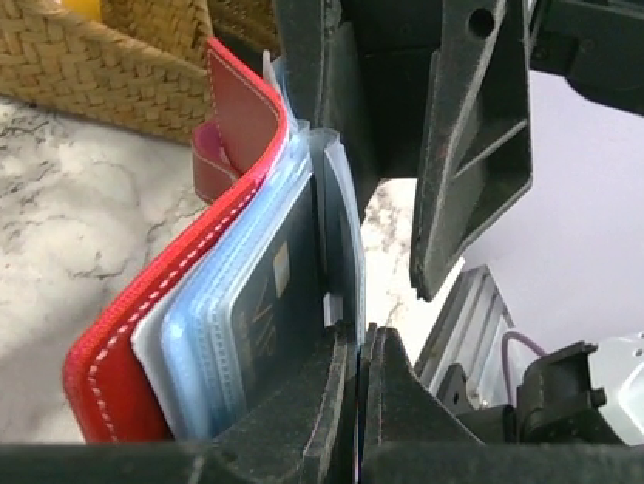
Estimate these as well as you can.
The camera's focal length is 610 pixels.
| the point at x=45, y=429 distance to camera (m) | 0.24 |
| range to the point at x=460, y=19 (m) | 0.18 |
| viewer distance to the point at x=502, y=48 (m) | 0.20 |
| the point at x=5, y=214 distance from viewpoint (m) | 0.25 |
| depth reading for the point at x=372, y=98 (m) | 0.23 |
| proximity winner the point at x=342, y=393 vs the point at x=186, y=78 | point at x=342, y=393 |
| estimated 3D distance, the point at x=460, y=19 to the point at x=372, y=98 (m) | 0.06 |
